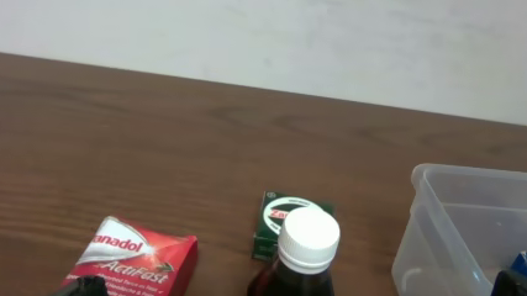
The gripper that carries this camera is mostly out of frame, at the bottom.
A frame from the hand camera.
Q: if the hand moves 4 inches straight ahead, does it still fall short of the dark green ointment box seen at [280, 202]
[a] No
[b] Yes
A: [b] Yes
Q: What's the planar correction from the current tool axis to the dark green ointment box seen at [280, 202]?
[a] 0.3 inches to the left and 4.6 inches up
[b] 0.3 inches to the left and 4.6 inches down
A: [b] 0.3 inches to the left and 4.6 inches down
